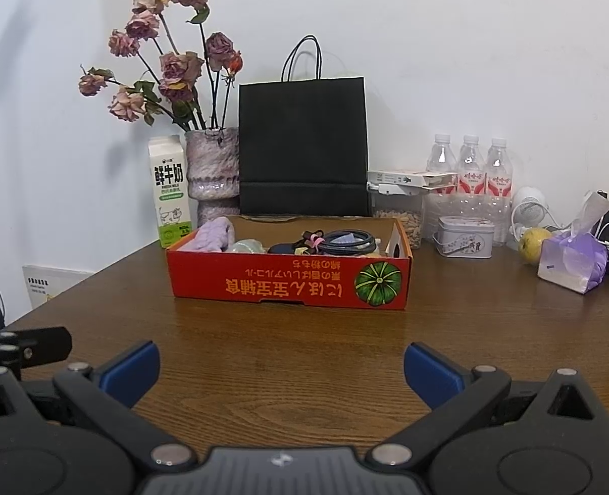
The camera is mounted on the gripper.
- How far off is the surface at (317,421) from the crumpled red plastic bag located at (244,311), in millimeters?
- Crumpled red plastic bag not visible.
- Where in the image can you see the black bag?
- (302,143)
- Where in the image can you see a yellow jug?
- Not in this picture.
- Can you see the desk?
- Yes.
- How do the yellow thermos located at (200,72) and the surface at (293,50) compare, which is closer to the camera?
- No yellow thermos in view.
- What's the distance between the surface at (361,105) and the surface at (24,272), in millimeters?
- 1339 millimetres.
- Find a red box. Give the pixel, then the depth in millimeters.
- (290,281), 486 millimetres
